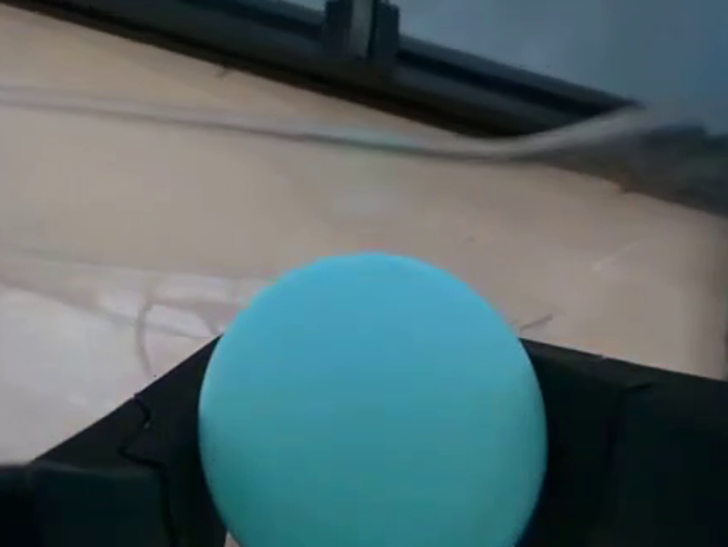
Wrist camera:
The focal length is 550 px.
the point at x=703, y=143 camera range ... 21.7 cm.
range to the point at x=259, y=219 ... 18.6 cm.
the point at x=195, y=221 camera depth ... 18.2 cm.
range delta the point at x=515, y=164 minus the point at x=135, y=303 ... 3.5 cm.
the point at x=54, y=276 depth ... 16.9 cm.
